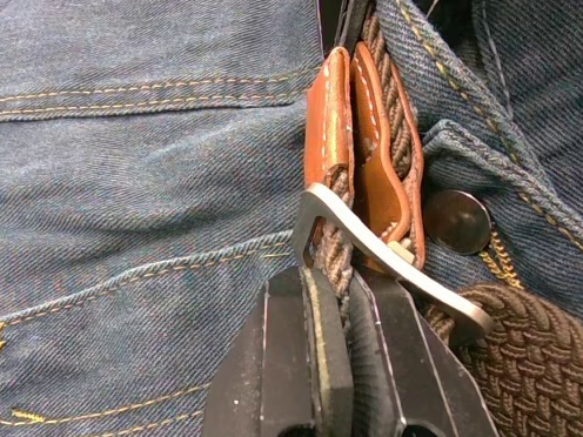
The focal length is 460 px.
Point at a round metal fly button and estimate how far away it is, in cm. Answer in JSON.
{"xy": [456, 220], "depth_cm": 9.6}
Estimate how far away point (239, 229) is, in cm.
12.6
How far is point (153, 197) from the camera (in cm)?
13.6
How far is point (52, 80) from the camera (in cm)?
16.7
